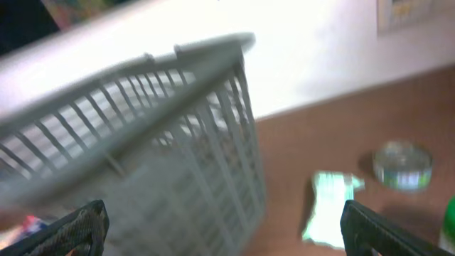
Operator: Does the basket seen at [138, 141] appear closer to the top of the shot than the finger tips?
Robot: Yes
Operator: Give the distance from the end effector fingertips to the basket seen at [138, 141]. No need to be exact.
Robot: About 10cm
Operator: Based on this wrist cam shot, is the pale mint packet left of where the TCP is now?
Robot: No
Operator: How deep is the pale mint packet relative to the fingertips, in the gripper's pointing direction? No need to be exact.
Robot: About 21cm
